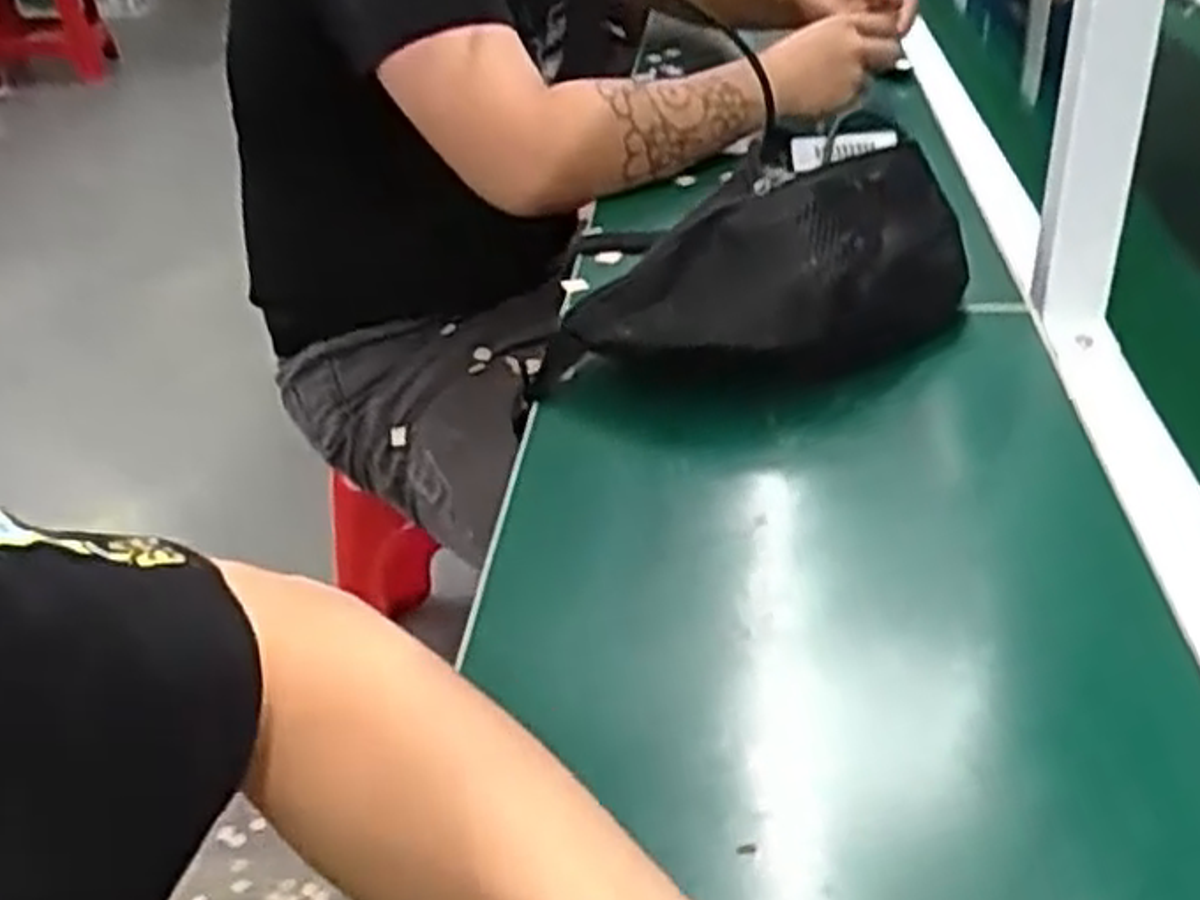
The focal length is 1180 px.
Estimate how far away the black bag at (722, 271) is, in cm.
69.2
